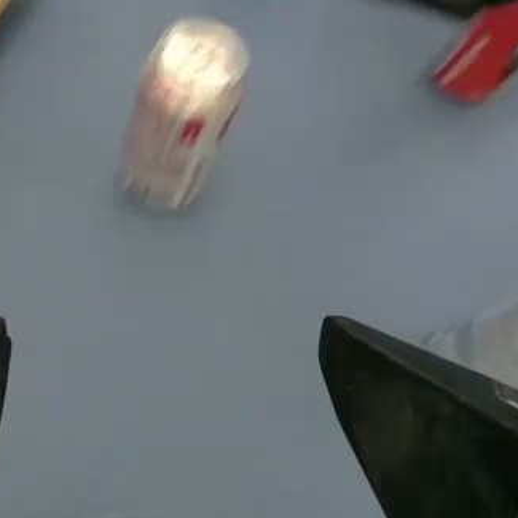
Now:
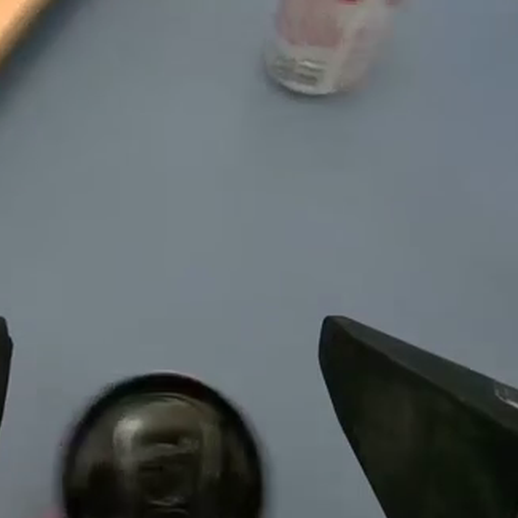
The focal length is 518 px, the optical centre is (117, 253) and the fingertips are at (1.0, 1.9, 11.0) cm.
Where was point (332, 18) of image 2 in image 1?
[176, 154]
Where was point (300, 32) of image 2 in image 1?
[151, 163]
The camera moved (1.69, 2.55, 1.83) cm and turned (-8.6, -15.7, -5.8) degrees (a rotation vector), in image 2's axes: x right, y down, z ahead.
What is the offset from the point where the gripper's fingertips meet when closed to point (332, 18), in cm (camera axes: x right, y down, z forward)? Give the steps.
Match in image 1: (176, 154)
Lens distortion: small
With the camera's turn undone = (176, 154) rotated by (8.6, 15.7, 5.8) degrees = (350, 74)
Shift in y = 74 - 18 = 56 px
Pixels from centre = 74 - 253 = -179 px
Depth = (focal length · move down - pixels from centre · move ahead) / shift = (518 · 2.55 - (-179) · 1.83) / 56 = (1320.9 - (-327.57)) / 56 = 1648.47 / 56 = 29.4 cm
Right of the camera ≈ 12.4 cm
Down from the camera ≈ -13.6 cm
Offset = (right, down, depth) - fingertips = (12.4, -13.6, 29.4) - (1.0, 1.9, 11.0) = (11.4, -15.5, 18.4) cm
Between the fingers? no
